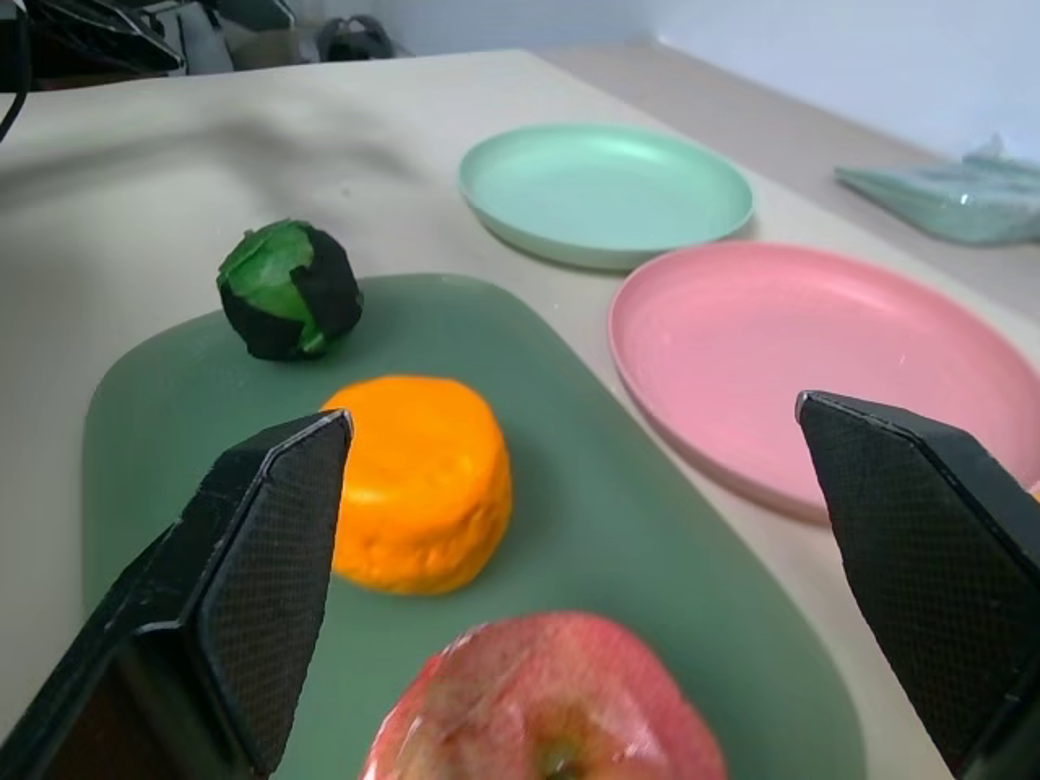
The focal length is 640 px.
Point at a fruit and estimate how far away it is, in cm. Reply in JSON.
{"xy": [428, 488], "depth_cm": 18.4}
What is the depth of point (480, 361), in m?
0.310
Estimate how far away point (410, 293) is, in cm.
35.3
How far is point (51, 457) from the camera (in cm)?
25.3
